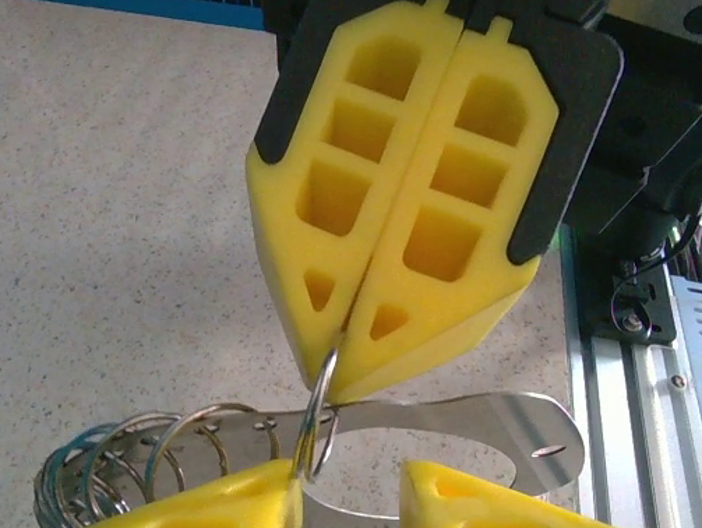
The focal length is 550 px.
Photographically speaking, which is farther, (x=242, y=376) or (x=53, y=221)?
(x=53, y=221)

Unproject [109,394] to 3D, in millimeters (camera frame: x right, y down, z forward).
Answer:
(-162, 88, 357)

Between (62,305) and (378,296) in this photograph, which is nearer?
(378,296)

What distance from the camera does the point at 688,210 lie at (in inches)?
14.60

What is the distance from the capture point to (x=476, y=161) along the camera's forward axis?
88 mm

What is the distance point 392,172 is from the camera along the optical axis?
87mm

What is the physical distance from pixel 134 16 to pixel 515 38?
68.6cm

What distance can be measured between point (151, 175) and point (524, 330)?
1.132 feet

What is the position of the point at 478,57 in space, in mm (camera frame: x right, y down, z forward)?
(20, -33, 89)

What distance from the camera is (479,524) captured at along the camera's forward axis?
0.225 ft

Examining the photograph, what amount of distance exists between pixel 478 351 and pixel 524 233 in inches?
12.69

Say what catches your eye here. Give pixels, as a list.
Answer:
- flat silver plate (511, 422)
- keyring (314, 412)

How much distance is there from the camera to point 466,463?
342 millimetres

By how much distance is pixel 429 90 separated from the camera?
89mm

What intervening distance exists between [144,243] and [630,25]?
39.8 cm

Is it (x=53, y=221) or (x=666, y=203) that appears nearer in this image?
(x=666, y=203)

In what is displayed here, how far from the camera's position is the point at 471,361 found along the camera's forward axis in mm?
388

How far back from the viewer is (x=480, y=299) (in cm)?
8.5
